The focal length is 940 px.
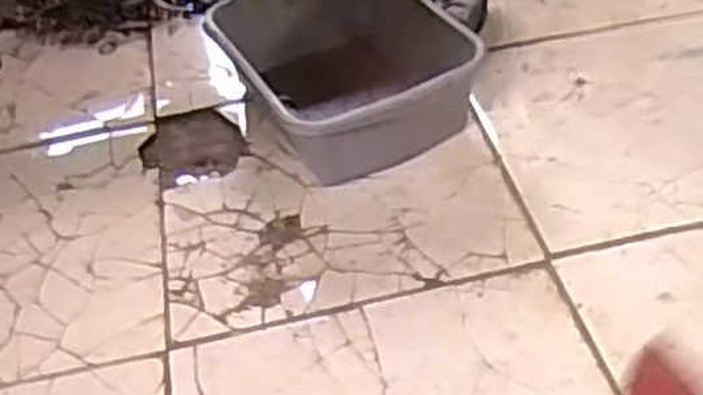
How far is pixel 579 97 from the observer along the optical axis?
118.1cm

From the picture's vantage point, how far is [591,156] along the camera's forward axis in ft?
3.582

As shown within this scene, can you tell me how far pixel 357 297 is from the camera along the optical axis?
0.975 meters

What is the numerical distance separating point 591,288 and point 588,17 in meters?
0.502

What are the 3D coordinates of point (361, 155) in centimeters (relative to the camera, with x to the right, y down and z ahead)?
(1.1, -4.7, 104.1)

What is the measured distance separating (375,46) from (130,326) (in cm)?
51.7

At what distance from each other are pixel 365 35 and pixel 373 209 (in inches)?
12.21

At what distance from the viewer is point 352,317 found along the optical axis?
3.146 ft

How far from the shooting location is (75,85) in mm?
1335

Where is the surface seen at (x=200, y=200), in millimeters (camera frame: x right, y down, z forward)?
(-179, 3, 1126)

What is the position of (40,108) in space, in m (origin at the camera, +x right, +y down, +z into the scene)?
(-0.425, -0.121, 1.301)

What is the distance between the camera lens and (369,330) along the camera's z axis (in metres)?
0.943

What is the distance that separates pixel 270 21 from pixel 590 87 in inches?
16.68

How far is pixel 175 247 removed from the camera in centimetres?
107.0

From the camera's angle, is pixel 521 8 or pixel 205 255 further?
pixel 521 8

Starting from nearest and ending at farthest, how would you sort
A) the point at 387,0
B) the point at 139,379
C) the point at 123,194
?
the point at 139,379
the point at 123,194
the point at 387,0

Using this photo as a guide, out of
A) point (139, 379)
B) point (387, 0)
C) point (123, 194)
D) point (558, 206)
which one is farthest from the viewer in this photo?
point (387, 0)

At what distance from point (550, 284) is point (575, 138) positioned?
23.5 cm

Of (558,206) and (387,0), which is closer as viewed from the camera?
(558,206)

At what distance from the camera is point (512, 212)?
1044mm

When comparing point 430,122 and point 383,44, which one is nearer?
point 430,122

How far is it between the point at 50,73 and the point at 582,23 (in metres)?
0.757

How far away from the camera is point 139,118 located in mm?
1263
